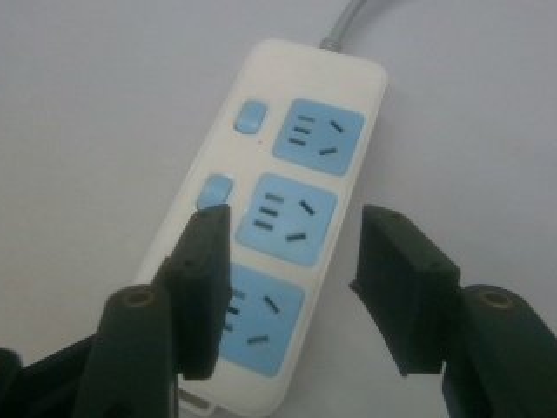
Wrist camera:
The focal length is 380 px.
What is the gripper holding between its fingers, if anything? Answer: Nothing
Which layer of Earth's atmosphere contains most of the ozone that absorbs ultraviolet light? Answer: Most of that ozone is in the stratosphere.
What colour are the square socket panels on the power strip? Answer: Light blue
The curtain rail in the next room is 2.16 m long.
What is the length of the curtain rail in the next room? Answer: The curtain rail is 2.16 m long.
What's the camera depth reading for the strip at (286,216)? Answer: 15.6 cm
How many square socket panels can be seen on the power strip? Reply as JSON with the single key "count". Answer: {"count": 3}
